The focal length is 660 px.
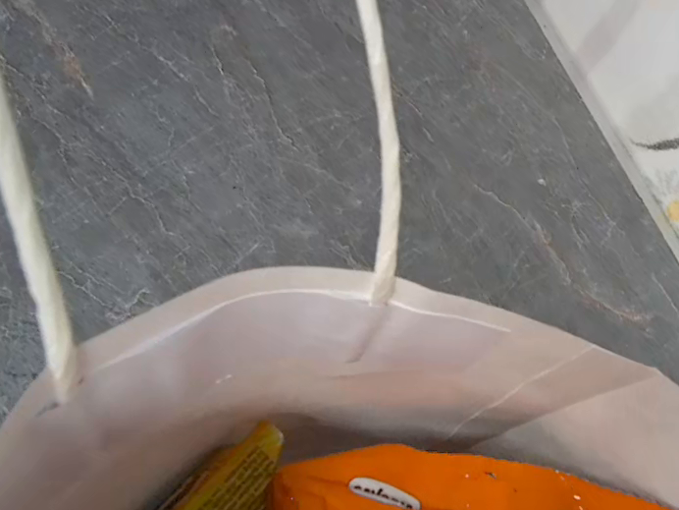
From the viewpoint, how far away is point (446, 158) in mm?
514

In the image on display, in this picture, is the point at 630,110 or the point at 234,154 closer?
the point at 234,154

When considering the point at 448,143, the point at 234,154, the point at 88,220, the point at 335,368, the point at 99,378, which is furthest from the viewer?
the point at 448,143

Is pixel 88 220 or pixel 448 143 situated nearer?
pixel 88 220

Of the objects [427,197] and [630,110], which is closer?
[427,197]

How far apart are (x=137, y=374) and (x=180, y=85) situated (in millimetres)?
362

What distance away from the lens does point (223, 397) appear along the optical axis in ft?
0.642

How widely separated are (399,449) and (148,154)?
0.968 ft

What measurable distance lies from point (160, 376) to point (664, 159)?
1.740 feet

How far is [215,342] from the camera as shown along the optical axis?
0.164 m

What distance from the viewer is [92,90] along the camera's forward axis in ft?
1.550

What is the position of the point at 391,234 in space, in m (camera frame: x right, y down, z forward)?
(0.012, -0.004, 0.149)

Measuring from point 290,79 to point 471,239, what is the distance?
6.69 inches

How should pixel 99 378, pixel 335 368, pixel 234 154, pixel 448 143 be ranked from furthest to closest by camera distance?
pixel 448 143 > pixel 234 154 > pixel 335 368 > pixel 99 378

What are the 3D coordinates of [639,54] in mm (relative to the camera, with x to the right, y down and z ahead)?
(271, -173, 557)

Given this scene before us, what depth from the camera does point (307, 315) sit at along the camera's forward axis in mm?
168

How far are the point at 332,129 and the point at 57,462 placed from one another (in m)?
0.368

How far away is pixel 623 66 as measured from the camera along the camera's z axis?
0.575 meters

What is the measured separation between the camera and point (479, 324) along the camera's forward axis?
16.7 centimetres

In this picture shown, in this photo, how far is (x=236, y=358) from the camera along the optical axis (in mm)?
179

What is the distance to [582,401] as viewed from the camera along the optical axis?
190mm

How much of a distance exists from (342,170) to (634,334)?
0.250 meters

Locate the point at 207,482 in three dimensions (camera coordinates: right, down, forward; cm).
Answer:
(-3.5, 6.4, 22.3)
